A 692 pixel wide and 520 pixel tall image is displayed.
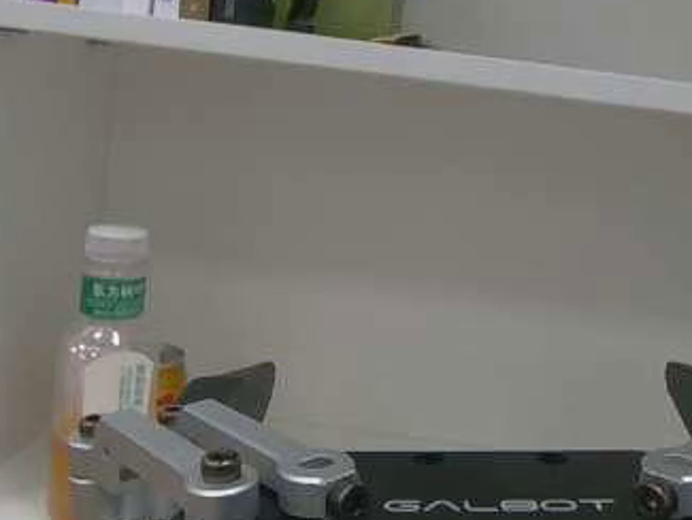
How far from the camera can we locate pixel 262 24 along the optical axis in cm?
60.2

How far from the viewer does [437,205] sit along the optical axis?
0.759 m

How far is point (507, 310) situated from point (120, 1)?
0.423 m

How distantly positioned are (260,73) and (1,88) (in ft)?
0.769

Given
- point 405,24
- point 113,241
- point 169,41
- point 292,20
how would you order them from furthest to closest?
point 405,24, point 292,20, point 113,241, point 169,41

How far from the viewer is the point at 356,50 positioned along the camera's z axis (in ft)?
1.658

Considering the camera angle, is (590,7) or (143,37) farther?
(590,7)

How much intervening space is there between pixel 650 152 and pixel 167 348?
0.447 meters

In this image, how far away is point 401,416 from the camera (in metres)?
0.799

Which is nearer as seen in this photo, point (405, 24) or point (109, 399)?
point (109, 399)

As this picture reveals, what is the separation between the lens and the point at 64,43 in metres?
0.665

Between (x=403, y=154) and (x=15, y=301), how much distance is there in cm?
33.7

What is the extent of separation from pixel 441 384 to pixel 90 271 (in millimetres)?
353

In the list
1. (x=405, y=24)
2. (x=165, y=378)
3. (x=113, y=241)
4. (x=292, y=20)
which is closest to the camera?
(x=113, y=241)

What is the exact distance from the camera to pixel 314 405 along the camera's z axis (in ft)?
2.651

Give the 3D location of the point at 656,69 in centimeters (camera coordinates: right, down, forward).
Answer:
(27.5, -16.8, 70.8)

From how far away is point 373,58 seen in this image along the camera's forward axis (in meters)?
0.504

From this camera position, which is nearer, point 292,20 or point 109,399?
point 109,399

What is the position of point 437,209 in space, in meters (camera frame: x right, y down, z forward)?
(0.084, -0.046, 0.759)

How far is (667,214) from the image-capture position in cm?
73.4

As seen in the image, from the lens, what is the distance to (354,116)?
2.470ft

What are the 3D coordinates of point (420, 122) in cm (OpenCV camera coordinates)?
(6.8, -12.4, 74.7)

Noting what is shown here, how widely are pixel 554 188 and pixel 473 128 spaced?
9.1cm
